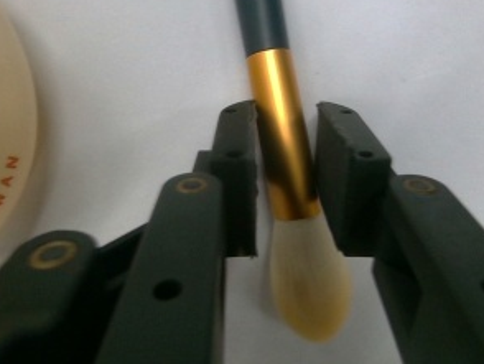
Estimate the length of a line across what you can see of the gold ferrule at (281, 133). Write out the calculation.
Real span ~ 4.5 cm
Opposite edges: (267, 50), (297, 218)
Apparent span = sqrt((297 - 267)**2 + (218 - 50)**2) = 171 px
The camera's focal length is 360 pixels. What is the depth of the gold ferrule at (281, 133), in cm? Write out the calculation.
Depth = focal length * real span / apparent span = 360 * 4.5 / 171 = 9.5 cm
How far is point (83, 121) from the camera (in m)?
0.106
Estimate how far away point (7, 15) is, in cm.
10.3
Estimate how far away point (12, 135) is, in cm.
8.7
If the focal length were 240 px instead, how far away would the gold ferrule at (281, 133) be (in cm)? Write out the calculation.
Depth = focal length * real span / apparent span = 240 * 4.5 / 171 = 6.3 cm
